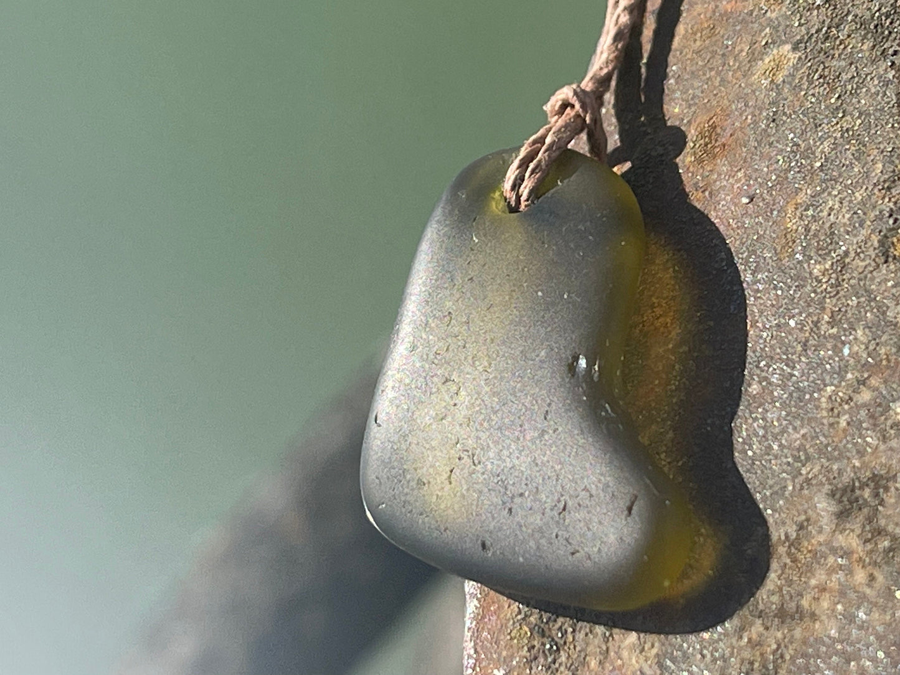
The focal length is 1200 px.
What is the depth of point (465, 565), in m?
0.070
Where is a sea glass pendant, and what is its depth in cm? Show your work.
Pixel: (523, 399)
Edges: (505, 154), (541, 596)
Apparent span = √((541 − 505)² + (596 − 154)²) = 443 px
Physical span ≈ 2.6 cm
Distance = focal length × physical span / apparent span = 1200 × 2.6 / 443 = 7.0 cm
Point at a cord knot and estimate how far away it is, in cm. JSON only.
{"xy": [584, 111], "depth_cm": 7.7}
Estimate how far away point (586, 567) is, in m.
0.067
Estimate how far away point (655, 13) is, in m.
0.083
